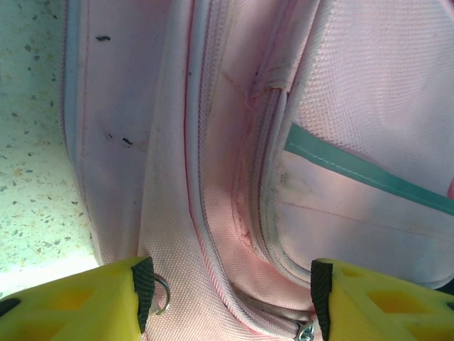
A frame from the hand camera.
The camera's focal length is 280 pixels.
How far to the side of the end effector does the bag @ [262, 188] lie?
Answer:
0.5in to the right.
I'm the arm. In my wrist camera, how far is the bag @ [262, 188] above or below where I'm pointing?
Answer:
0.7in up.
Report the distance the bag @ [262, 188] lies ahead of the fingertips along the gripper's heading.
Answer:
About 1.0in.
